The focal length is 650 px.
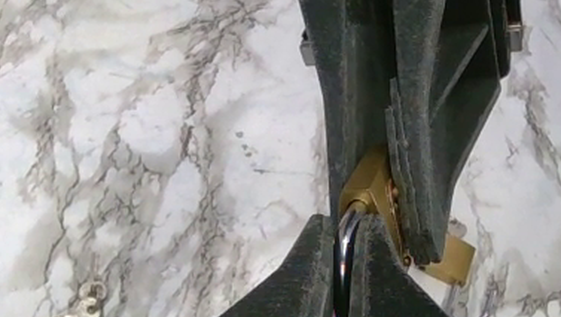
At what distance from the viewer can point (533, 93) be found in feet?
1.89

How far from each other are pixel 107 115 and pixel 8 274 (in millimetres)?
133

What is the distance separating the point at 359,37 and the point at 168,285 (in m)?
0.28

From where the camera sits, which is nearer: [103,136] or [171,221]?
[171,221]

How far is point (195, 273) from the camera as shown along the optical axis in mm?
420

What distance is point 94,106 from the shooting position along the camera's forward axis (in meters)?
0.49

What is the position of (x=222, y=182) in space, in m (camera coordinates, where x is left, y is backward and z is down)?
(0.039, -0.464, 0.017)

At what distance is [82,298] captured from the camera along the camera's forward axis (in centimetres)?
40.1

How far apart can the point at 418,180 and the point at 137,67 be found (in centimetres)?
39.0

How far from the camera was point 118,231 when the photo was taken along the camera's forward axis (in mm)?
431

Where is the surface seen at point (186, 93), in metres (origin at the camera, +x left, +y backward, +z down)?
(0.069, -0.509, -0.050)

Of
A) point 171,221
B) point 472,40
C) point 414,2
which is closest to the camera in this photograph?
point 414,2

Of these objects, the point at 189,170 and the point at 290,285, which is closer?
the point at 290,285

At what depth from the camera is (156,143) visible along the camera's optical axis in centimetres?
47.6

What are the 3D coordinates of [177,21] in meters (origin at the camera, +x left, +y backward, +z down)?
(0.083, -0.555, -0.114)

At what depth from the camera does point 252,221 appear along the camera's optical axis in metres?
0.45

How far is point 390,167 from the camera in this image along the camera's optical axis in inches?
6.52

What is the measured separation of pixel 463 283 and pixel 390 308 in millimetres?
369

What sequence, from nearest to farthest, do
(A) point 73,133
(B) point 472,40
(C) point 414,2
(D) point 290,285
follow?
1. (D) point 290,285
2. (C) point 414,2
3. (B) point 472,40
4. (A) point 73,133

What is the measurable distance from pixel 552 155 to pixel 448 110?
0.38m

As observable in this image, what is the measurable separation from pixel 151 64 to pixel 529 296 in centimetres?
33.5

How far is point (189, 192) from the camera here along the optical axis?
1.495 ft

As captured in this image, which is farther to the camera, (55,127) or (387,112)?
(55,127)
